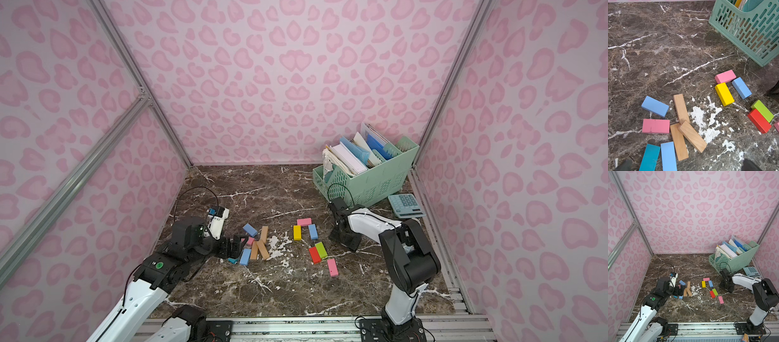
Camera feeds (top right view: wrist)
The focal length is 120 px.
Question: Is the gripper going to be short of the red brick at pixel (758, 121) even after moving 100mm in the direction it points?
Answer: yes

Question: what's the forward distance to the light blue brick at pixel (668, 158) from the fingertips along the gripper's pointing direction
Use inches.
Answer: about 4.2in

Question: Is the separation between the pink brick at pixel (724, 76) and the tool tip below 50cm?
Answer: yes

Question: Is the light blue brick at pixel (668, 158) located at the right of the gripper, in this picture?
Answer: no

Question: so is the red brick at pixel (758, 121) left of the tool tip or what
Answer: no

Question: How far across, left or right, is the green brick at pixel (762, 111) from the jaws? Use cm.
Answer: right 21.5cm

